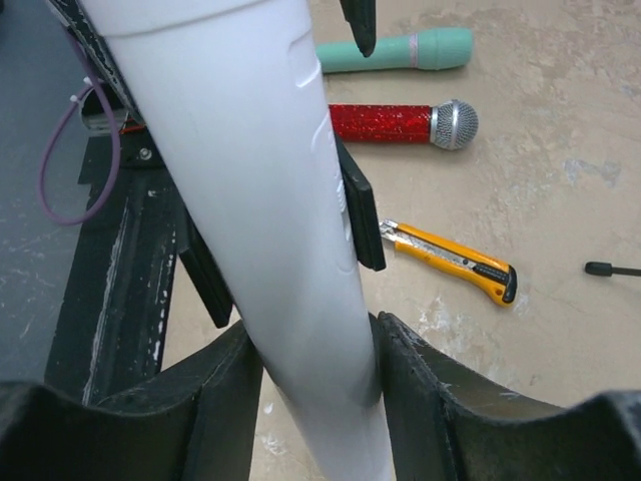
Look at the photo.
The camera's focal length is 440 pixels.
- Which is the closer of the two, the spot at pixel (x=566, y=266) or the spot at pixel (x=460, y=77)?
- The spot at pixel (x=566, y=266) is nearer the lens.
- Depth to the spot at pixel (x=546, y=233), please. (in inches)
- Depth: 16.7 inches.
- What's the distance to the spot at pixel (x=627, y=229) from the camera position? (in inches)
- That's 16.4 inches.
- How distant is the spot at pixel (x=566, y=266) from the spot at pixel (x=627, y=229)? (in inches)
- That's roughly 2.9 inches.
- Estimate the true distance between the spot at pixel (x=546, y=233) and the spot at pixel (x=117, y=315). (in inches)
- About 17.2 inches apart.
